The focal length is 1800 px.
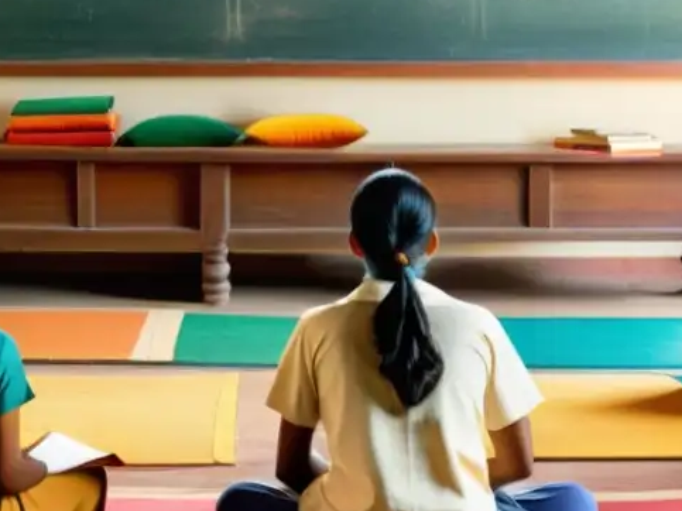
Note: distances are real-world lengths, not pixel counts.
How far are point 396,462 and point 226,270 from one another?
3.70m

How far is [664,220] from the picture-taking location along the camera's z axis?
6734 millimetres

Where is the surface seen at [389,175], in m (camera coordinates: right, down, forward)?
(0.08, -0.14, 3.09)

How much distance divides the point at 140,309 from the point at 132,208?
0.42m

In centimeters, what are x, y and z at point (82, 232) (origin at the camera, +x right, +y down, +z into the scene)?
(-96, -9, 670)

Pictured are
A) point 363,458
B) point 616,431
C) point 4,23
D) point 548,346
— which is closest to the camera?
point 363,458

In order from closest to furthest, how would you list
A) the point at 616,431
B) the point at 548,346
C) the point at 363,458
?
1. the point at 363,458
2. the point at 616,431
3. the point at 548,346

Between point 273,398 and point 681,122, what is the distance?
4.38 meters

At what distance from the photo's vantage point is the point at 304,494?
324cm

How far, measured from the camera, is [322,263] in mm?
7327

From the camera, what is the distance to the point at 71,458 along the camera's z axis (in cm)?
399

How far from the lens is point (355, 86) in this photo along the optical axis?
7156 millimetres

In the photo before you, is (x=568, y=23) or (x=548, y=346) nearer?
(x=548, y=346)

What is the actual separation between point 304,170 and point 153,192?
0.57 metres

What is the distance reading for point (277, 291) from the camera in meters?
6.93

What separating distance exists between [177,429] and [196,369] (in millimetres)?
834

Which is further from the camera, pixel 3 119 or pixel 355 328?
pixel 3 119

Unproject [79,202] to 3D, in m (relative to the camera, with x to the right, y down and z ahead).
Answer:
(-0.97, -0.20, 6.68)

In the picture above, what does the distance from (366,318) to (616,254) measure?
4.31m

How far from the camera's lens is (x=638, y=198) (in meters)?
6.72

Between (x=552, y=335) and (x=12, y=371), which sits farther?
(x=552, y=335)

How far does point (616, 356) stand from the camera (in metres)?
5.71

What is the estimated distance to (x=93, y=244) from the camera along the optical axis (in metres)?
6.74
